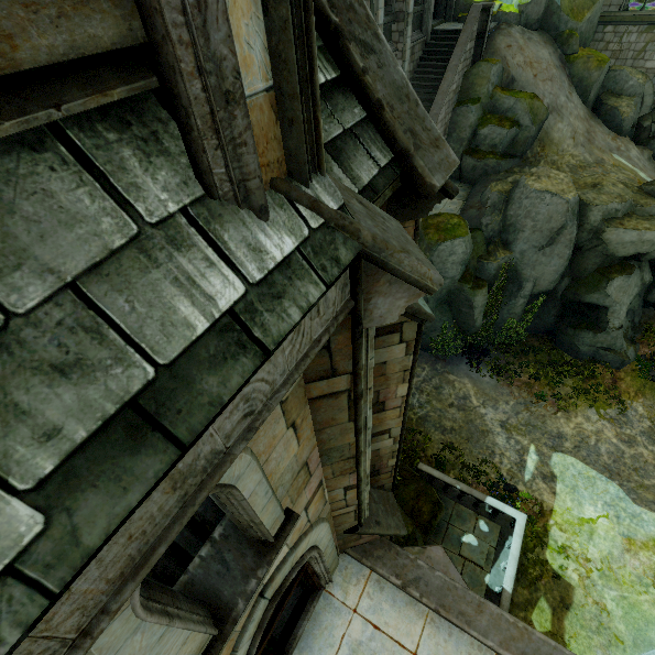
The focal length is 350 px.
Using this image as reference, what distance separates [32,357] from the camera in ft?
3.55

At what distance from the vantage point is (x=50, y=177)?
1.19 metres

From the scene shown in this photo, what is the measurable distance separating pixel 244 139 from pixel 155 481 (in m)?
1.34

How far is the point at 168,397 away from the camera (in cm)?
131

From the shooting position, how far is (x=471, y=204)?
17.3 meters

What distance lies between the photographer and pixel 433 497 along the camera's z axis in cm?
1228

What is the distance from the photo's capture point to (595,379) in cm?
1706

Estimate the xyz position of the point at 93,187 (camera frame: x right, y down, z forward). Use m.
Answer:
(-0.83, -0.50, 1.26)

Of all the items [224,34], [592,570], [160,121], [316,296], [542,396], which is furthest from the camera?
[542,396]

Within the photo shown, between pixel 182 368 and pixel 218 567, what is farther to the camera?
pixel 218 567

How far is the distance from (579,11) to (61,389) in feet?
93.7

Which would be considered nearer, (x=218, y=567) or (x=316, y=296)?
(x=316, y=296)

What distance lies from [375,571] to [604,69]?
2627 centimetres

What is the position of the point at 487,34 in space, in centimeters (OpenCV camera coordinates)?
(805, -1478, 1767)

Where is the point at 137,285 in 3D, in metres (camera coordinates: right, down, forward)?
(-0.70, -0.15, 1.30)

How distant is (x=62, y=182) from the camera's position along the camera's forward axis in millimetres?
1204

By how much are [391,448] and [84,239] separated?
9188 mm

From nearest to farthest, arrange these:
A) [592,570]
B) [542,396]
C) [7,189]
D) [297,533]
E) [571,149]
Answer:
[7,189] → [297,533] → [592,570] → [542,396] → [571,149]

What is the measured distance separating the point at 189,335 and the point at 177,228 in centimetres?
44

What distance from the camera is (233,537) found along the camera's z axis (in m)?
3.63

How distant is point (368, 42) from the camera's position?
358 centimetres

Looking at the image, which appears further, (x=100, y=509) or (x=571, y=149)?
(x=571, y=149)

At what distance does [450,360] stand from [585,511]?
8.29m
